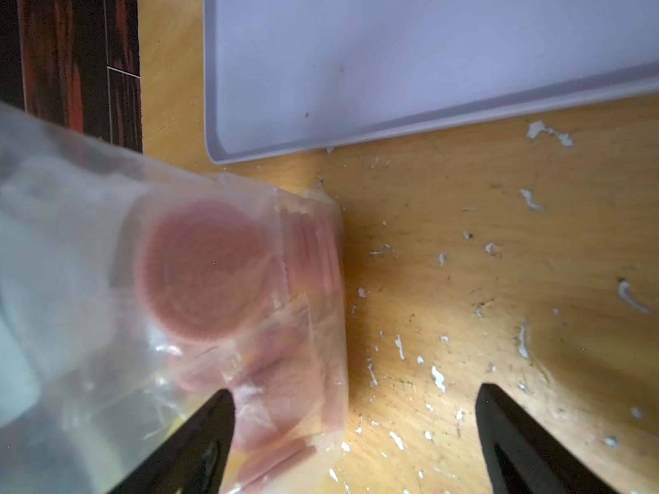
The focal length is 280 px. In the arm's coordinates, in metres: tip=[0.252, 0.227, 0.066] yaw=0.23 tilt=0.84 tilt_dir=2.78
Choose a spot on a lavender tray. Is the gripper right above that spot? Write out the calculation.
Lavender tray: pixel (379, 64)
Spot straight below the gripper: (433, 350)
Offset right in the picture ≈ -0.031 m
Offset up in the picture ≈ 0.141 m
Picture right, in the arm's axes = (cos(yaw), sin(yaw)) = (cos(0.23), sin(0.23)) = (0.974, 0.228)
Picture up, in the arm's axes = (-sin(yaw), cos(yaw)) = (-0.228, 0.974)
Move = offset right * picture right + offset up * picture up = -0.031 * (0.974, 0.228) + 0.141 * (-0.228, 0.974) = (-0.062, 0.130) m
Goal = tip + move = (0.252, 0.227) + (-0.062, 0.130) = (0.190, 0.357) m
Distance to move = sqrt((-0.062)^2 + 0.130^2) = 0.144 m
Lined up (within 0.02 m)? 0.144 >= 0.02, so no
